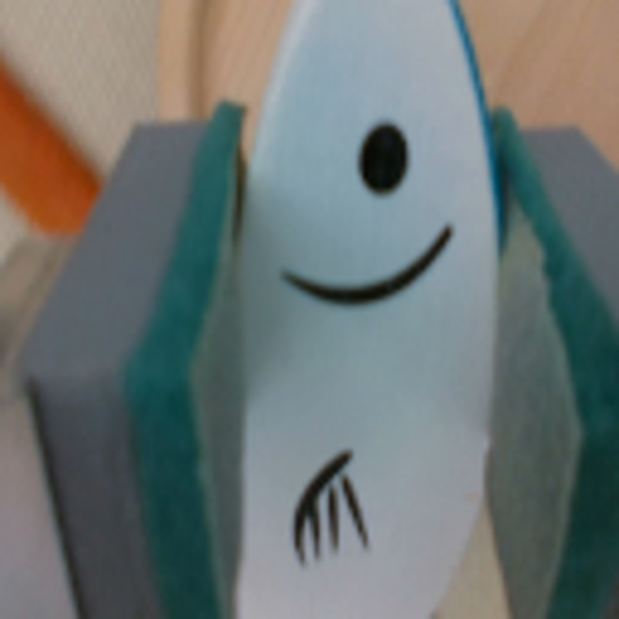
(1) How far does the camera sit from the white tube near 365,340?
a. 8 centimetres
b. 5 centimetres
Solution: a. 8 centimetres
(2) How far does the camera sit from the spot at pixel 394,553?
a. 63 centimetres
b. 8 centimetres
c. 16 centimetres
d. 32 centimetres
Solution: b. 8 centimetres
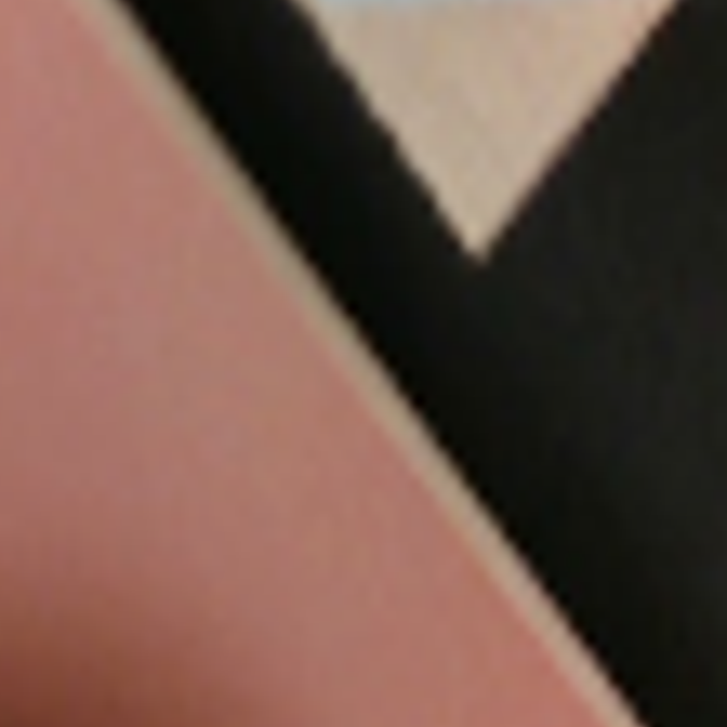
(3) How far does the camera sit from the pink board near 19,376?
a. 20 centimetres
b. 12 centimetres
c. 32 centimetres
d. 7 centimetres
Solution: a. 20 centimetres
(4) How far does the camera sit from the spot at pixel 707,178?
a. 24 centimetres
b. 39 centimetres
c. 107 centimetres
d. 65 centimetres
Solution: a. 24 centimetres
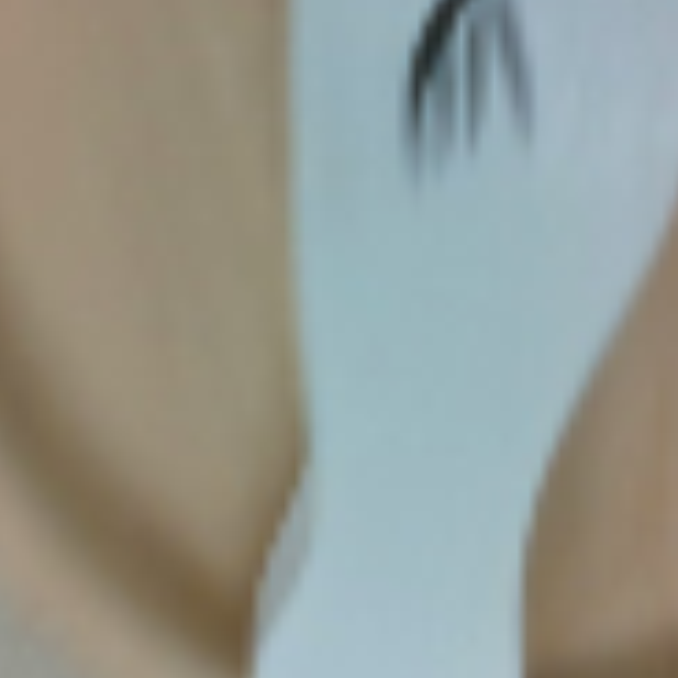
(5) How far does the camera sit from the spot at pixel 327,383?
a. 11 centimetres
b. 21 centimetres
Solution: a. 11 centimetres
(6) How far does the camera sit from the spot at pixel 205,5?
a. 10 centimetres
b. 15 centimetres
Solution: a. 10 centimetres
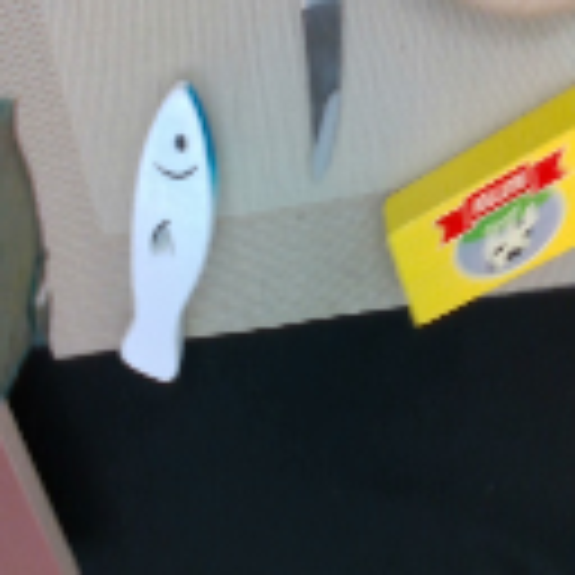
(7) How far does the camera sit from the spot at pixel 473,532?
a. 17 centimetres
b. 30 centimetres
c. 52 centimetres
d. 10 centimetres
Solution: b. 30 centimetres
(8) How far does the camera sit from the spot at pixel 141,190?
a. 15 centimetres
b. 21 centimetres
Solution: b. 21 centimetres
